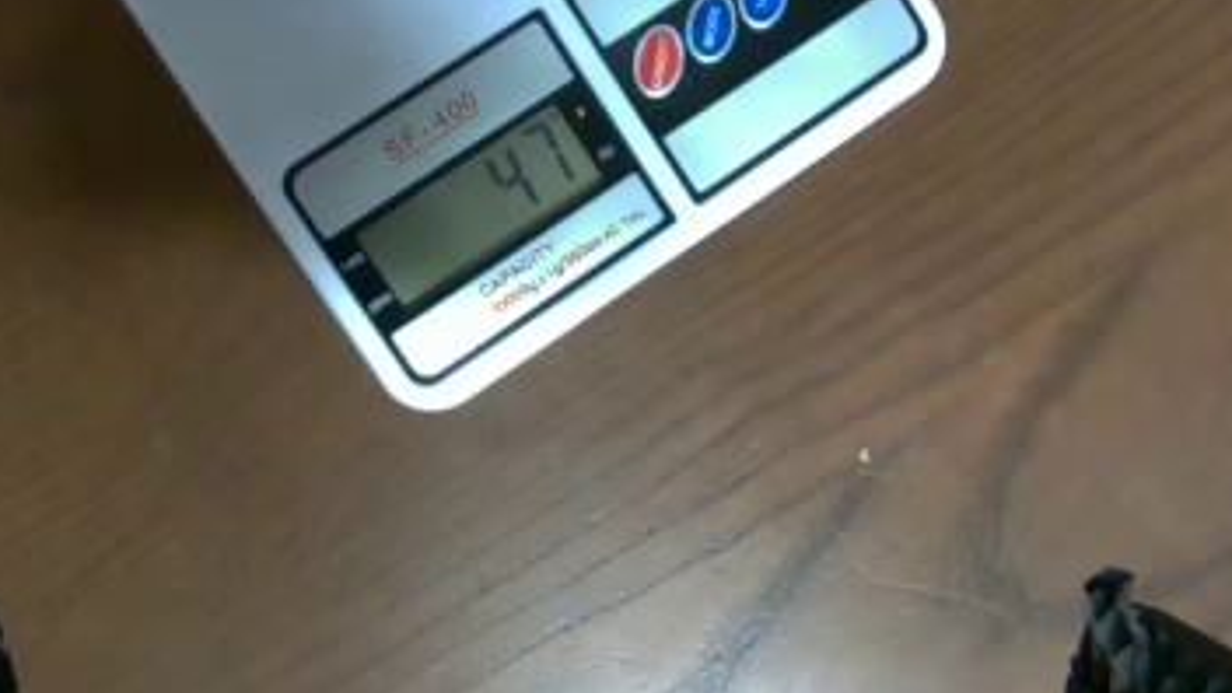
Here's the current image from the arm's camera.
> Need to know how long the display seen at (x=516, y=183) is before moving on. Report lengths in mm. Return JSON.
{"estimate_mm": 51}
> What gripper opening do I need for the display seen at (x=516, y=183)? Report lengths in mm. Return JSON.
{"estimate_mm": 20}
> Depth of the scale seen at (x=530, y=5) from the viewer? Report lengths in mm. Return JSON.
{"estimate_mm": 248}
